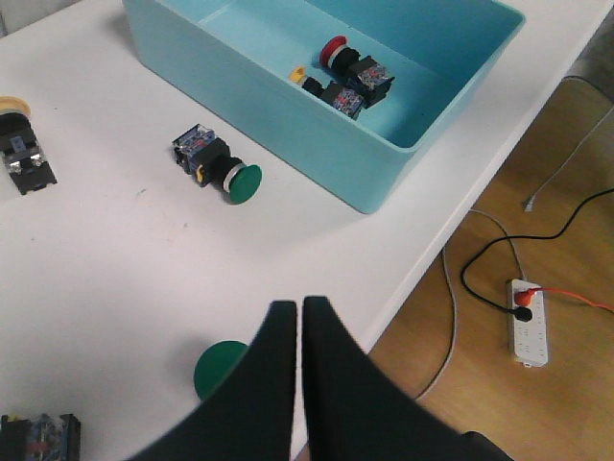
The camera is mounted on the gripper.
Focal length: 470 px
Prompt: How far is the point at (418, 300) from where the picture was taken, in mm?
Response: Close to 1266 millimetres.

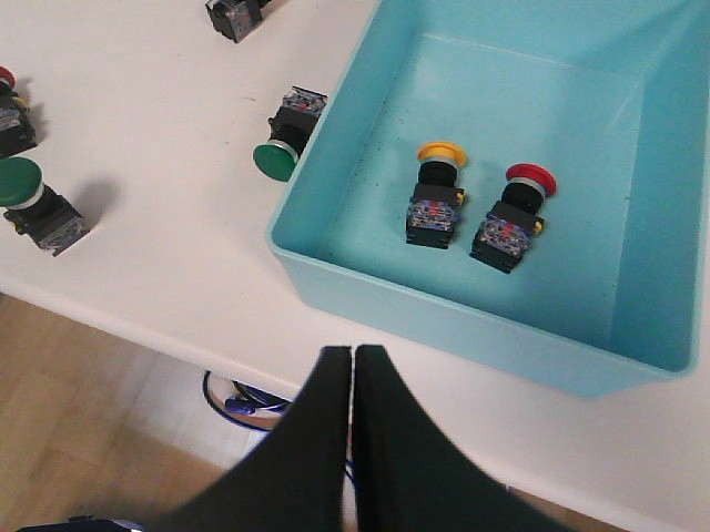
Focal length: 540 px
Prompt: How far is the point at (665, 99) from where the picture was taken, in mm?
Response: Close to 430 millimetres.

